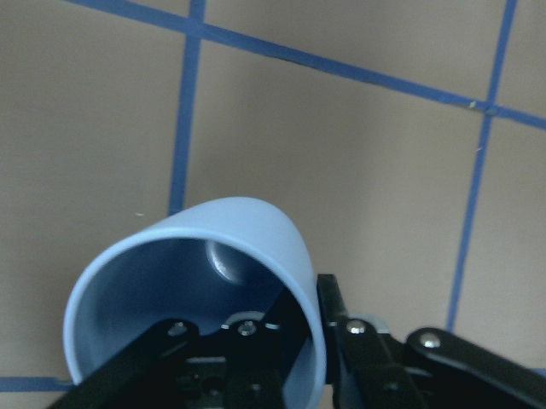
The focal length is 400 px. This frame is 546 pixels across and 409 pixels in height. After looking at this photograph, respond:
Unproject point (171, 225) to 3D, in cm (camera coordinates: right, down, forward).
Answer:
(-3.4, 0.7, 12.5)

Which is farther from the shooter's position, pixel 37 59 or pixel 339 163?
pixel 339 163

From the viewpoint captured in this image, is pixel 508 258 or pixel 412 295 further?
pixel 508 258

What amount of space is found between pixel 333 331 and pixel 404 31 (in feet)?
0.914

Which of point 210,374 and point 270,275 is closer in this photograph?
point 210,374

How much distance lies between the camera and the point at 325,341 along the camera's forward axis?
0.127m

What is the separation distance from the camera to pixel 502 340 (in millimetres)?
428

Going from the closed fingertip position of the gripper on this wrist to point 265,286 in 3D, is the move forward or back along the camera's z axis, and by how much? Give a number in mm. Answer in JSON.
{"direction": "forward", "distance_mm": 64}

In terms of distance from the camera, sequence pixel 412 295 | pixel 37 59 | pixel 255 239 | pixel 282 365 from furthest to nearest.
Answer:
pixel 412 295 > pixel 37 59 > pixel 255 239 > pixel 282 365

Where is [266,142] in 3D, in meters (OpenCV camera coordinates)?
(-0.009, -0.043, 0.283)

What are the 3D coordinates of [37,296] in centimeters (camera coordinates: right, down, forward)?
(-14.5, 5.6, 23.8)

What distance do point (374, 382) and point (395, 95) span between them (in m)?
0.281

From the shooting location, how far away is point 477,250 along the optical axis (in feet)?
1.283

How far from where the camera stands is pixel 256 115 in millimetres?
277

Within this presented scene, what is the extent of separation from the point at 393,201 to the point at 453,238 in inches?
3.27

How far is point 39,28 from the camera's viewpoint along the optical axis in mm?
218

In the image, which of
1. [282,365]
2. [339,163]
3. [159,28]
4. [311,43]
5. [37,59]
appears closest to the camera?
[282,365]

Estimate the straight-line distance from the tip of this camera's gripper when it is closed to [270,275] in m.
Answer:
0.066

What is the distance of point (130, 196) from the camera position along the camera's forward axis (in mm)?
251

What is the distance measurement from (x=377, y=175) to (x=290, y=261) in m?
0.209

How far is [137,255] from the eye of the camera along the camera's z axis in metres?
0.161

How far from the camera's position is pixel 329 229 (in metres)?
0.316

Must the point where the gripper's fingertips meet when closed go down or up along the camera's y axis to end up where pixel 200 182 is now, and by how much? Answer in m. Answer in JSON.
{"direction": "up", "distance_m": 0.052}

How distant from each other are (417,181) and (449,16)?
139mm

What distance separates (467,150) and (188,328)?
0.334 metres

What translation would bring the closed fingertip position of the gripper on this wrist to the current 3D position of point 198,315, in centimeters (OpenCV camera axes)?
(-5.1, 1.5, 3.2)

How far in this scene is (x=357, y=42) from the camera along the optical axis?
0.987ft
